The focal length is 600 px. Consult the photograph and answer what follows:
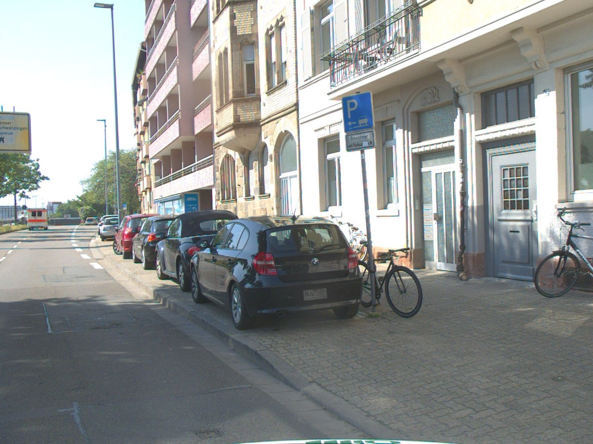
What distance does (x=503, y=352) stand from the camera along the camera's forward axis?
6096 mm

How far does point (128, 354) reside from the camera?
7.04 m

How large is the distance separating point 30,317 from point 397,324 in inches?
243

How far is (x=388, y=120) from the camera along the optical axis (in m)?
14.2

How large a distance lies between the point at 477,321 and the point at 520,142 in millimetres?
4194

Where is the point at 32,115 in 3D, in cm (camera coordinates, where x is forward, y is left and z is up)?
(3543, 1536, 590)

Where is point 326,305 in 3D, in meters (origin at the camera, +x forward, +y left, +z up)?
(7.45, -0.37, -0.99)

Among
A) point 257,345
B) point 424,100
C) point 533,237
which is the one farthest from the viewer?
point 424,100

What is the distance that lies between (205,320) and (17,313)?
3814 millimetres

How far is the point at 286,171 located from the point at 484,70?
1076 cm

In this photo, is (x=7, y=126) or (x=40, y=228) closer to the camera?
(x=7, y=126)

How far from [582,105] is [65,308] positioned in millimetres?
9433

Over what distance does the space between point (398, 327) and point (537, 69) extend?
4975mm

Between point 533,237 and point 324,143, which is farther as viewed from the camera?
point 324,143

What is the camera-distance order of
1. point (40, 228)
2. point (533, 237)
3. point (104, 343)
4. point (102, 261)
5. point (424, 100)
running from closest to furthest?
point (104, 343) → point (533, 237) → point (424, 100) → point (102, 261) → point (40, 228)

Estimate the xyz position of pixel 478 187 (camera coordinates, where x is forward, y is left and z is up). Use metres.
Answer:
(11.19, -3.44, 0.62)

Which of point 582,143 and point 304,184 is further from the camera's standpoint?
point 304,184

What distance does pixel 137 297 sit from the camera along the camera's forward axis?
12412 mm

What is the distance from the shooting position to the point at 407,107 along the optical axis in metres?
13.2

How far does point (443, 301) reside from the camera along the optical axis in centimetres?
900

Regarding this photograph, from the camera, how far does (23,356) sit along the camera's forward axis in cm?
703

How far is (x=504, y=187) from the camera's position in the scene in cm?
1084

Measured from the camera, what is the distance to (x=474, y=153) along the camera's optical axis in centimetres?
1123
